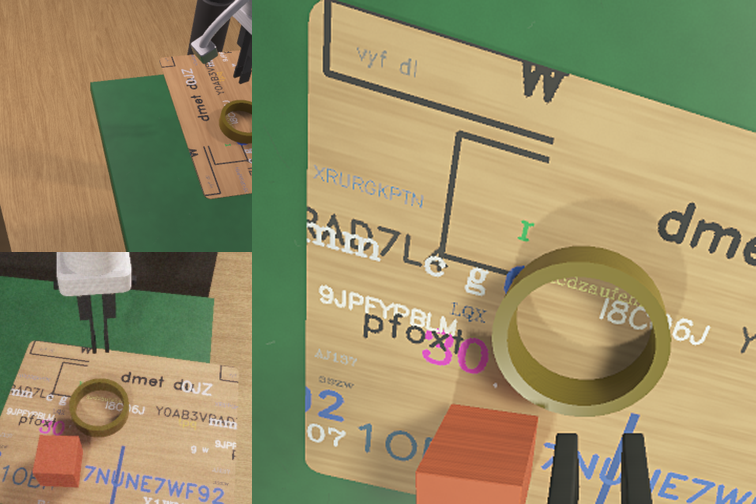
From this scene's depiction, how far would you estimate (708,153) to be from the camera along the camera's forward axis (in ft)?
0.63

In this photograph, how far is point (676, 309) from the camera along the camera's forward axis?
21.9cm

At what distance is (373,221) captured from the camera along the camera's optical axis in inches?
9.59

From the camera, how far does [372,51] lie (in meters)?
0.21

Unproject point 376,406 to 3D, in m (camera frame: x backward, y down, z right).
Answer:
(-0.287, 0.098, -0.077)

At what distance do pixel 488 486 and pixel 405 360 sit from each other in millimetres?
90

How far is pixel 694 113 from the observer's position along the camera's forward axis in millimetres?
188

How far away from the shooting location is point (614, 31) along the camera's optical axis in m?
0.19

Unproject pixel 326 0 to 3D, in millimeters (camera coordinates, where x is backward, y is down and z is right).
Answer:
(-213, -105, -71)

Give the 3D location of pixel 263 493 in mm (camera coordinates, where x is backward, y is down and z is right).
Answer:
(-339, 174, -166)

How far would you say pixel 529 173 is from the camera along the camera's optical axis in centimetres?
21.5

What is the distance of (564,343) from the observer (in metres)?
0.24

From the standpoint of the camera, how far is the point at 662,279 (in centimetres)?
21.6
